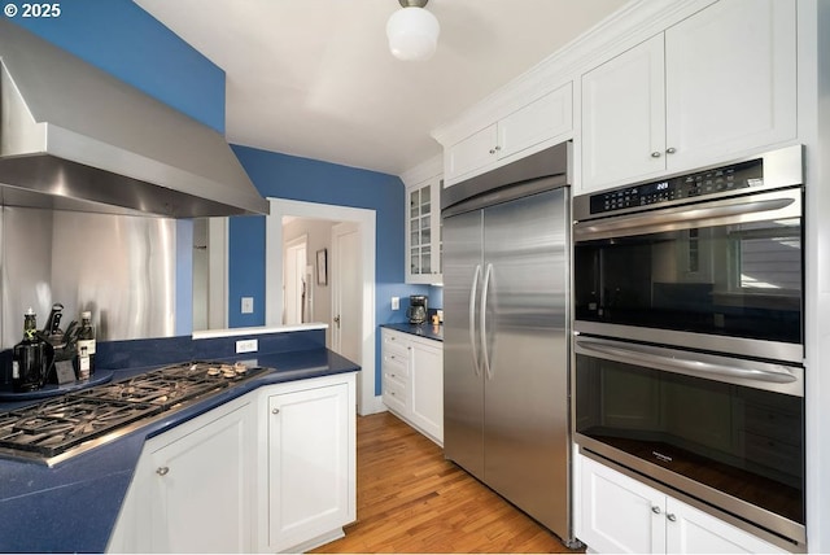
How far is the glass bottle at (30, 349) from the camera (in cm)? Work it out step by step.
Edge pixels: (29, 308), (29, 391)
Physical size: about 31.8 cm
Size in pixels = 391 - 308 = 83 px
Focal length: about 350 px
Depth = focal length * physical size / size in pixels = 350 * 31.8 / 83 = 134.1 cm
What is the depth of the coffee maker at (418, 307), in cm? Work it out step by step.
Edge pixels: (416, 294), (416, 324)
Physical size: about 31.5 cm
Size in pixels = 324 - 294 = 30 px
Depth = focal length * physical size / size in pixels = 350 * 31.5 / 30 = 367.5 cm
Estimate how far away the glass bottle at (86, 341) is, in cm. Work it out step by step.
Edge pixels: (86, 310), (86, 380)
Physical size: about 30.9 cm
Size in pixels = 380 - 310 = 70 px
Depth = focal length * physical size / size in pixels = 350 * 30.9 / 70 = 154.5 cm
